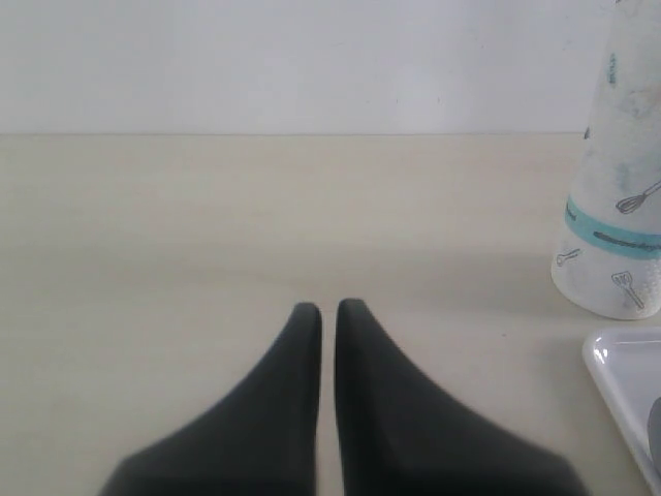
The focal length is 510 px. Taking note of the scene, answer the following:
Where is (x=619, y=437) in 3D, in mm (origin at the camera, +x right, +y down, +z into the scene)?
(169, 124, 299)

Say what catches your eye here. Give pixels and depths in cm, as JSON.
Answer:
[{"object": "printed paper towel roll", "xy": [620, 207], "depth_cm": 33.8}, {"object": "tray", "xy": [620, 373], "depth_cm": 33.5}]

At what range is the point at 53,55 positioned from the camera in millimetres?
627

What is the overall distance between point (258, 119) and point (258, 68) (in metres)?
0.07

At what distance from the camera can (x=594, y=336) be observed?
1.165 ft

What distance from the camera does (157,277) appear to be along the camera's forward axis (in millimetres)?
431

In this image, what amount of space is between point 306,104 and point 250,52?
9.3 cm

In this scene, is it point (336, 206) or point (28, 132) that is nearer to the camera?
point (336, 206)

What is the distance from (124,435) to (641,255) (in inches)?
13.83

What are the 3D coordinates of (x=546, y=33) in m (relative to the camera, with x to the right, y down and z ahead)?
(0.256, -0.224, 0.602)

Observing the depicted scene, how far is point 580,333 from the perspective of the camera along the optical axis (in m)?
0.37

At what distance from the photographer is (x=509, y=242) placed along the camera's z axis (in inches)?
18.35

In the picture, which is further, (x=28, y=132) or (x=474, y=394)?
(x=28, y=132)

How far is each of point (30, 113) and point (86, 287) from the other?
371 millimetres

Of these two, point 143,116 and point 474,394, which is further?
point 143,116

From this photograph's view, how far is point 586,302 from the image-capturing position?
1.264 feet

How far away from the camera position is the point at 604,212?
34.6 centimetres

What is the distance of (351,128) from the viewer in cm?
67.1
